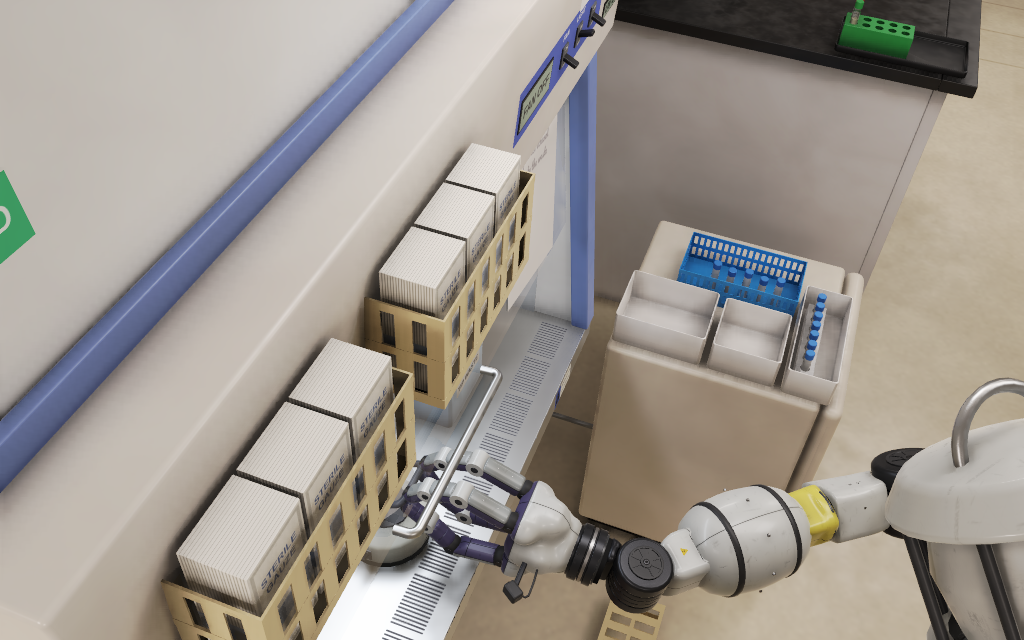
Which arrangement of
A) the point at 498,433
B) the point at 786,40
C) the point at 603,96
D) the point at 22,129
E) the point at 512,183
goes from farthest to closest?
the point at 603,96, the point at 786,40, the point at 498,433, the point at 512,183, the point at 22,129

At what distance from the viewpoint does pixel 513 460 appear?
1.649 metres

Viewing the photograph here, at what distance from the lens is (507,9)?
101.6cm

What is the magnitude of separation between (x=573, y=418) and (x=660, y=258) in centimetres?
57.6

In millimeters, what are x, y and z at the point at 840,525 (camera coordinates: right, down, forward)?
(495, 309, 1441)

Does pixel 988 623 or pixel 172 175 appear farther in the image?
pixel 172 175

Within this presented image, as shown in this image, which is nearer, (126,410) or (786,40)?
(126,410)

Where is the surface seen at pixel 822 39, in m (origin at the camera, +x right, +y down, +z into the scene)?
(0.748, -0.676, 2.308)

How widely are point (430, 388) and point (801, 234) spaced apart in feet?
6.704

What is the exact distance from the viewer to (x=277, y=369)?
26.44 inches

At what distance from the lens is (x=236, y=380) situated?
636mm

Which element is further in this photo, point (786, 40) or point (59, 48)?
point (786, 40)

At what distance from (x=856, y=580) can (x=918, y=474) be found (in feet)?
6.405

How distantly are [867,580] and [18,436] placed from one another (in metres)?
2.262

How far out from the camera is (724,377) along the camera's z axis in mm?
1972

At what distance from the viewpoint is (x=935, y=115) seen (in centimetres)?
230.3

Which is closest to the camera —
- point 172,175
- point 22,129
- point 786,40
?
point 22,129

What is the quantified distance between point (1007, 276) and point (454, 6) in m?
2.851

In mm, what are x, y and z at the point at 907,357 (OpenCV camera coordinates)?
(1224, 116, 2963)

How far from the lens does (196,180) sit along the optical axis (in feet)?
2.283

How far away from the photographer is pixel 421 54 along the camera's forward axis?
0.942m

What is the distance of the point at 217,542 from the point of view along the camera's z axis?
0.593 meters

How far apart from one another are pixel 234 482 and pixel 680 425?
157.8 centimetres
